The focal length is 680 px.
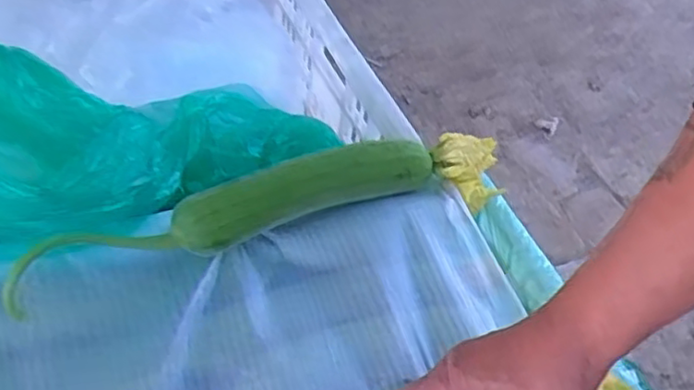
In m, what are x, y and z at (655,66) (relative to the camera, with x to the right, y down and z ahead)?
(0.660, -0.274, 1.448)

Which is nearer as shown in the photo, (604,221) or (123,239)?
(123,239)

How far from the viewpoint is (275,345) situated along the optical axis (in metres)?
0.489

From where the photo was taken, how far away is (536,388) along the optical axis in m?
0.361

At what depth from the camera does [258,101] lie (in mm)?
723

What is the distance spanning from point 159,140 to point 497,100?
936 mm

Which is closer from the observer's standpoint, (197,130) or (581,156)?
(197,130)

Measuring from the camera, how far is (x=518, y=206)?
1.183 m

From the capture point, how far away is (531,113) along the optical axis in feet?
4.434

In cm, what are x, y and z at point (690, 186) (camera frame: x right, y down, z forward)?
(17.3, -0.4, 34.0)

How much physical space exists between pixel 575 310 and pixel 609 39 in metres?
1.308

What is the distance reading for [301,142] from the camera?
62.1 centimetres

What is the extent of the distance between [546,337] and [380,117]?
1.263 feet

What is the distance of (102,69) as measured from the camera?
2.248ft

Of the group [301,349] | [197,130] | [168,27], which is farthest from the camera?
[168,27]

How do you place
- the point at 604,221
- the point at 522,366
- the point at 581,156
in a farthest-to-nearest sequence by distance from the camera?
1. the point at 581,156
2. the point at 604,221
3. the point at 522,366

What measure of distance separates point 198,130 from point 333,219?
170 mm

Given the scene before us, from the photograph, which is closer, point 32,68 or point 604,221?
point 32,68

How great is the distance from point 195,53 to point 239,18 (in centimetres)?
7.9

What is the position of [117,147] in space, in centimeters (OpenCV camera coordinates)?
(-17.6, -3.6, 52.2)

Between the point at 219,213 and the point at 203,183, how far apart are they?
4.25 inches

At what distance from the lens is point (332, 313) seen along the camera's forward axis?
1.714 feet

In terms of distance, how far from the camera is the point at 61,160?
0.512 meters
